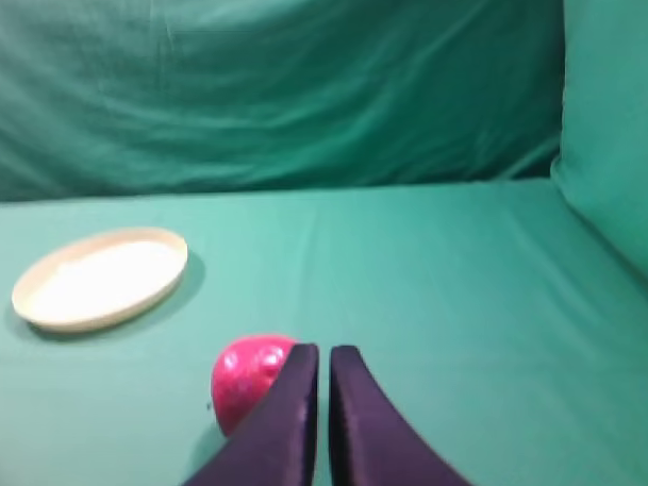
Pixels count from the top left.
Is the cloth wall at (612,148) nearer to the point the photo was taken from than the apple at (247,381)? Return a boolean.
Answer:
false
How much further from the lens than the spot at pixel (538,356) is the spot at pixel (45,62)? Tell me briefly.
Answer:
Approximately 32.1 centimetres.
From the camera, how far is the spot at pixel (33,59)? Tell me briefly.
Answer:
Close to 76.3 centimetres.
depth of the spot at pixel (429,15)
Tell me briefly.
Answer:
Somewhere near 66.0 centimetres.
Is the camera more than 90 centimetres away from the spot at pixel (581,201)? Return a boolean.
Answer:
false
